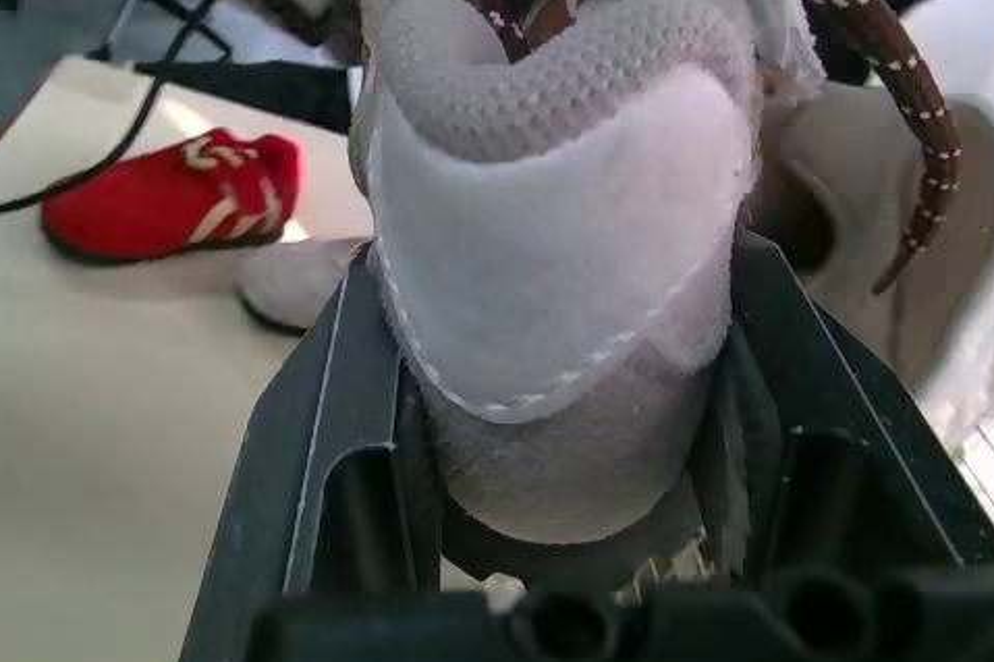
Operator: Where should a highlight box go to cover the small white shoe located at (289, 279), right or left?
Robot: left
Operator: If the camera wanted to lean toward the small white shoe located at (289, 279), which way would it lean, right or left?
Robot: left
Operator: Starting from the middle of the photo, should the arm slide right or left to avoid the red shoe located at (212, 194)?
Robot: right
